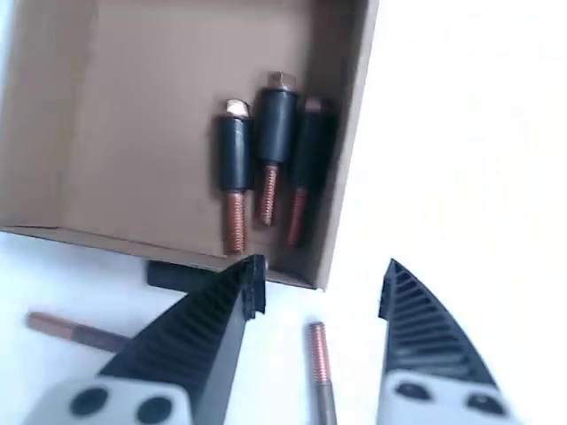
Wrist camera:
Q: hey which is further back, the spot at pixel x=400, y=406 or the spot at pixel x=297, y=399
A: spot at pixel x=297, y=399
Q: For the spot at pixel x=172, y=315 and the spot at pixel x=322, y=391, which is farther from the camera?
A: spot at pixel x=322, y=391
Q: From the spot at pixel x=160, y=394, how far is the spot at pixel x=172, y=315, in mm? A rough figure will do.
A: 28
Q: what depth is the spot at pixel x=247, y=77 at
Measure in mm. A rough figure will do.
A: 219
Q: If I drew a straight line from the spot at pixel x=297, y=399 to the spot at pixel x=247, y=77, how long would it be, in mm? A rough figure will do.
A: 175
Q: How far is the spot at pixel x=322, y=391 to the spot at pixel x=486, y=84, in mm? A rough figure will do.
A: 182
